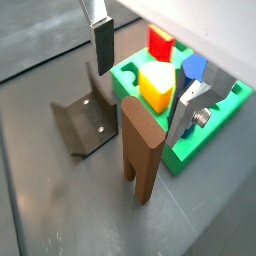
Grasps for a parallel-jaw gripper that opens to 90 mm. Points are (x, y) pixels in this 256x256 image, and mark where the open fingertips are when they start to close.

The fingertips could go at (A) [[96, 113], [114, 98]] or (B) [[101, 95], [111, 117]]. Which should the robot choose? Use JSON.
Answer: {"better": "A", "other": "too_narrow"}

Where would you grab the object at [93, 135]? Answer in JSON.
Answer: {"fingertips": [[85, 93], [105, 81]]}

